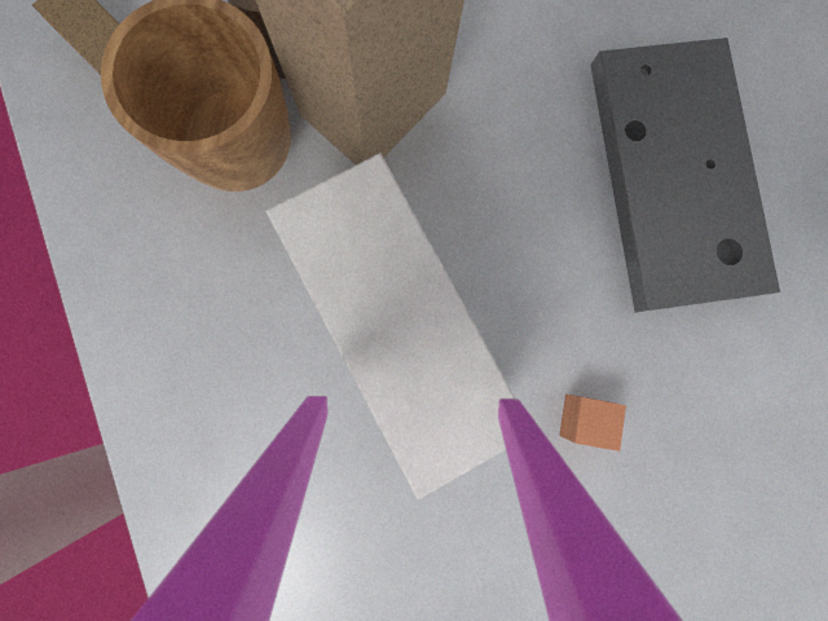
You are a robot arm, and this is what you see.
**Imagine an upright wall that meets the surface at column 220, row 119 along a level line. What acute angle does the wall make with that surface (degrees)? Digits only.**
90

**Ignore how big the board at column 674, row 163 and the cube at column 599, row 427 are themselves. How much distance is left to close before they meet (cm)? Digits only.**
5

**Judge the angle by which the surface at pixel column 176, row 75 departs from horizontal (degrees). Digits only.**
84

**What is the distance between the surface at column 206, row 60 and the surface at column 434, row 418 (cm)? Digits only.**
18

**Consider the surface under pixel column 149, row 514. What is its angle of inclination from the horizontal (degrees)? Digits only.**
0

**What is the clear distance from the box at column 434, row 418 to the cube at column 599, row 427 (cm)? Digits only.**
3

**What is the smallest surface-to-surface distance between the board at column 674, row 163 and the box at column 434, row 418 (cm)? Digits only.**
8

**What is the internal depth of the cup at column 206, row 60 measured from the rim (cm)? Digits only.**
5

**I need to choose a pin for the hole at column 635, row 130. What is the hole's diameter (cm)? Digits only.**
1

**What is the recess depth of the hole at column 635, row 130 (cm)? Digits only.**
1

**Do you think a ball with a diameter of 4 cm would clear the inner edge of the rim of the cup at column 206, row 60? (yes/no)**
yes

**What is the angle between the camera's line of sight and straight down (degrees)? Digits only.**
6

